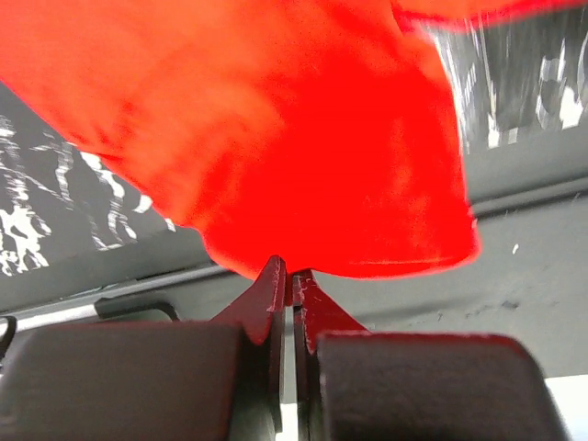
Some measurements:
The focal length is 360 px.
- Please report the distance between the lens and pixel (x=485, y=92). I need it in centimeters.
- Pixel (x=485, y=92) sits about 18.1 centimeters away.
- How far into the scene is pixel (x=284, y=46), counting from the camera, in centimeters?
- 18.3 centimeters.
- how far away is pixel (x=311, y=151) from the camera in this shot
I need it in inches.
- Close to 7.6 inches.
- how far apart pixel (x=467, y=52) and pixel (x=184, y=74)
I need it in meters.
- I get 0.150 meters.
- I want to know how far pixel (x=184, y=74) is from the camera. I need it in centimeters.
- 20.1 centimeters from the camera.
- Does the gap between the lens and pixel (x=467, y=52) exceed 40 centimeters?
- No
